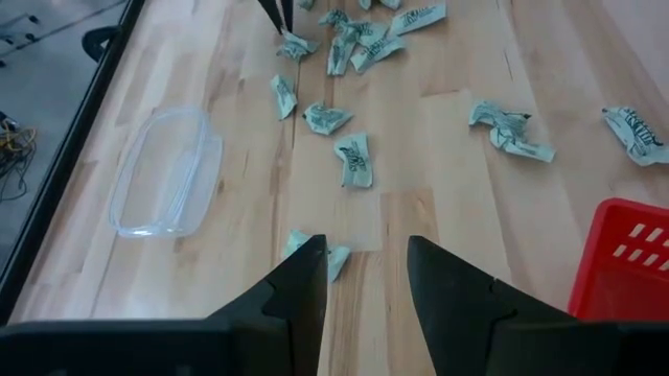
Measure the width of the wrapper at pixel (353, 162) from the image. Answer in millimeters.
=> 25mm
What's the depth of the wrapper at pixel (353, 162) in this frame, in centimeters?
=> 30.3cm
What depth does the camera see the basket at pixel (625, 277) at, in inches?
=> 8.2in
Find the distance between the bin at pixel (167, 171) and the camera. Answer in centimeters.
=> 40.9cm
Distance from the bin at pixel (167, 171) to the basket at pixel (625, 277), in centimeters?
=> 44.2cm
